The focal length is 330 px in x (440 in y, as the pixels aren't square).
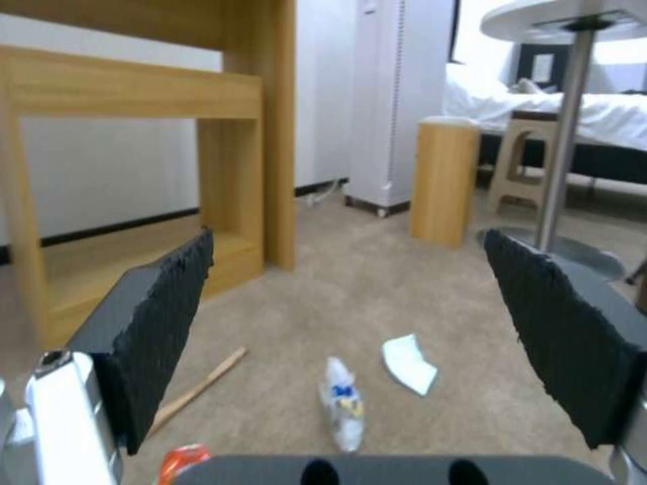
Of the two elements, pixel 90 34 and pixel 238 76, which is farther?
pixel 90 34

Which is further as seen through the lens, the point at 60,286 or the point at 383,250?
the point at 383,250

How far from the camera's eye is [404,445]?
571mm

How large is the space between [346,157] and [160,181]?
1316 mm

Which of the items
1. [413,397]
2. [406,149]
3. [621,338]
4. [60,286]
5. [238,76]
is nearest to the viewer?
[621,338]

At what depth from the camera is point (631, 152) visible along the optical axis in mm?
1968

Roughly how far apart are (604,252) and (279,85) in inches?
61.20

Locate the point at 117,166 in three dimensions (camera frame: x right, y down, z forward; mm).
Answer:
(-807, -228, 1276)

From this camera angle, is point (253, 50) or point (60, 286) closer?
point (60, 286)

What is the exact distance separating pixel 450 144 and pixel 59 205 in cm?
152.8

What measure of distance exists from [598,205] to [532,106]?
77.1 centimetres

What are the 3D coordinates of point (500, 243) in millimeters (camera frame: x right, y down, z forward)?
(64, 0, 117)

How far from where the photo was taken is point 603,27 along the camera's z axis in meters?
1.25

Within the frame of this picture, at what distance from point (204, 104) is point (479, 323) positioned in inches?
34.89

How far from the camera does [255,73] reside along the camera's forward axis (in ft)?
3.61

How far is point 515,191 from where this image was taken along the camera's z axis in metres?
1.94

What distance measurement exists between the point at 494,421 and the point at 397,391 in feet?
0.61

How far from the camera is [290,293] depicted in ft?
3.34

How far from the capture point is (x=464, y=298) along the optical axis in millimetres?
1043

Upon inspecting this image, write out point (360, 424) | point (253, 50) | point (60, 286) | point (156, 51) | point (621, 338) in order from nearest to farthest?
point (621, 338)
point (360, 424)
point (60, 286)
point (253, 50)
point (156, 51)

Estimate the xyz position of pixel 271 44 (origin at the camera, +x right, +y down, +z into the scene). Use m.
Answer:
(-0.162, -0.471, 1.023)

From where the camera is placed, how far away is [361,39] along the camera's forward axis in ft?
5.57

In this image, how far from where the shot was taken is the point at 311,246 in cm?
137.0
